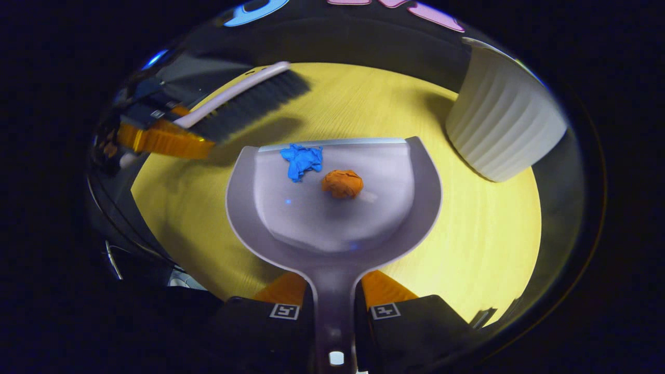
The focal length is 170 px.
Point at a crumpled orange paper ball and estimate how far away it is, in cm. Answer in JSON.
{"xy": [342, 183], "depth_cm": 14.8}
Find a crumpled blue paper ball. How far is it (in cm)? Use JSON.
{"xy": [301, 161], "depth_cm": 16.4}
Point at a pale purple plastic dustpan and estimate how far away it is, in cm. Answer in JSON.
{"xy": [333, 228], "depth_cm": 14.4}
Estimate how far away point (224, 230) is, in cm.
16.1
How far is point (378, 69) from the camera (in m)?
0.346
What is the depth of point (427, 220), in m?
0.109
